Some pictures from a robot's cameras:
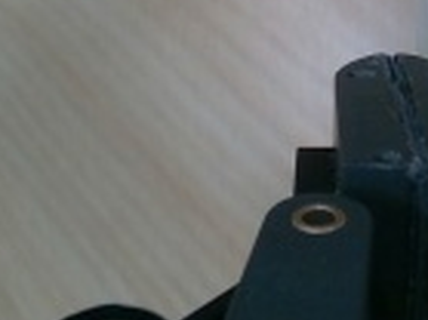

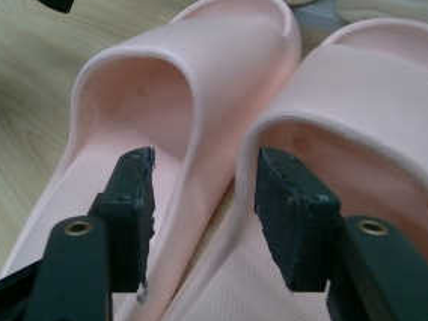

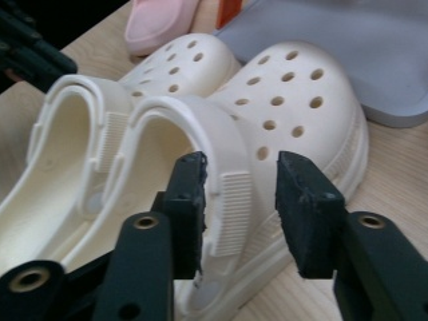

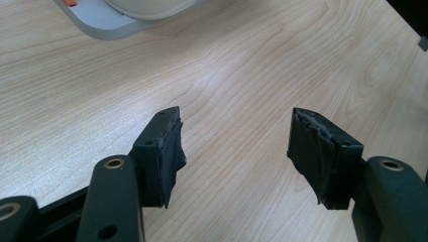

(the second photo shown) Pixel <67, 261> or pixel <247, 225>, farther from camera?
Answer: pixel <247, 225>
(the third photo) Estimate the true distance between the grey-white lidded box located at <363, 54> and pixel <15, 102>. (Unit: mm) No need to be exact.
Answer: Close to 460 mm.
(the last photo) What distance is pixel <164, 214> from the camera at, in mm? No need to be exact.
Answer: The depth is 143 mm.
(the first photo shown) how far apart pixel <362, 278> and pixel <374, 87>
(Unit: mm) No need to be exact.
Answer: Somewhere around 41 mm.
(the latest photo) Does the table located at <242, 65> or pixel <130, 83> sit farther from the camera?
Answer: That's the table located at <242, 65>.
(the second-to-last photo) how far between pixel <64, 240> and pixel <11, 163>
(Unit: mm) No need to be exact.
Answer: approx 196 mm
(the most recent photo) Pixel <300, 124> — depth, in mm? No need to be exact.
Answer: Looks like 95 mm.
